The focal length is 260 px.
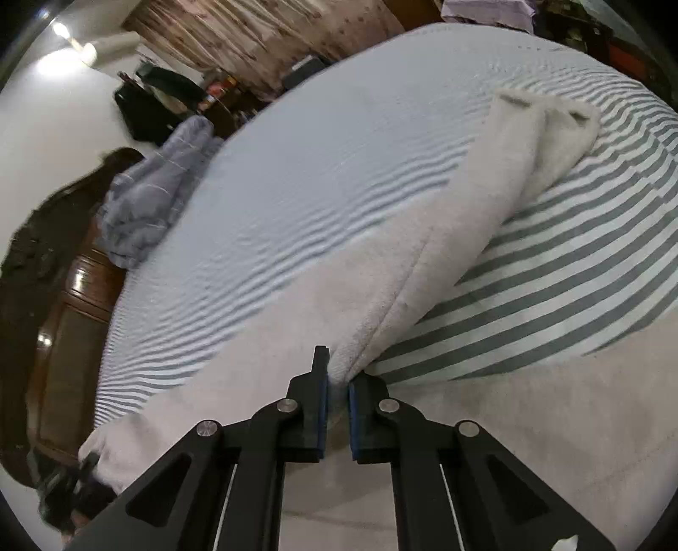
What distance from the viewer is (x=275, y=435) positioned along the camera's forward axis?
6.5 centimetres

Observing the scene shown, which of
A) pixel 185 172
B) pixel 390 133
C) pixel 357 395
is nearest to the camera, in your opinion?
pixel 357 395

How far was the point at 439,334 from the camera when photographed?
0.516ft

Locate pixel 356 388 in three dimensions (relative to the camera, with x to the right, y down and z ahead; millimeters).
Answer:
(7, 38, 92)

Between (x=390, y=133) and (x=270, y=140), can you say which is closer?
(x=390, y=133)

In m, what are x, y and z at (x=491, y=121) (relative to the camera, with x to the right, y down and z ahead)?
(0.158, -0.170, 0.191)

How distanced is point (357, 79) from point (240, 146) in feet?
1.502

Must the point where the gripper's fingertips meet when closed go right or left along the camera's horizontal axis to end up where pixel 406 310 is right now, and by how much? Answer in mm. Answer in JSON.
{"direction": "right", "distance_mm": 34}

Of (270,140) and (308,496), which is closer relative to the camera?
(308,496)

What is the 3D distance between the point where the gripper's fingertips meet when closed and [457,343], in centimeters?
7.7

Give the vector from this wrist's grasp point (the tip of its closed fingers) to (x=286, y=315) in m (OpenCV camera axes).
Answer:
(-0.048, -0.010, 0.109)

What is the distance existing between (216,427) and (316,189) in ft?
1.003

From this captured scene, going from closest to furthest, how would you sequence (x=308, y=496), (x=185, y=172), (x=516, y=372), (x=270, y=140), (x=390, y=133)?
(x=516, y=372) → (x=308, y=496) → (x=390, y=133) → (x=270, y=140) → (x=185, y=172)

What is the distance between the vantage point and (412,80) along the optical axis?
355 mm

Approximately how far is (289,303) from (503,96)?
1.207 ft

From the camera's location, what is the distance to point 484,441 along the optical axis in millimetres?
58

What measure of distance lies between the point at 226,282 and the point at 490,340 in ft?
1.059

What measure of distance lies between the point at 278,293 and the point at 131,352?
550mm

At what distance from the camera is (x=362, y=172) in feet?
0.930

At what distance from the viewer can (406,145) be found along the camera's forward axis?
0.265m

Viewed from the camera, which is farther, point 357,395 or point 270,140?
point 270,140

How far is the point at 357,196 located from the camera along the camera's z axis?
267mm

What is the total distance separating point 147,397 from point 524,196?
1.958 ft

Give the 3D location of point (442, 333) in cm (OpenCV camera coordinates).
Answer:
(6.8, 2.9, 15.7)

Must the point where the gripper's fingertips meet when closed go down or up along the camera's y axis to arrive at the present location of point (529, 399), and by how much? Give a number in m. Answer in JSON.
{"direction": "down", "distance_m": 0.027}

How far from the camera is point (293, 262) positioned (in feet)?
0.889

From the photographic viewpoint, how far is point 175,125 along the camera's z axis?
153.0cm
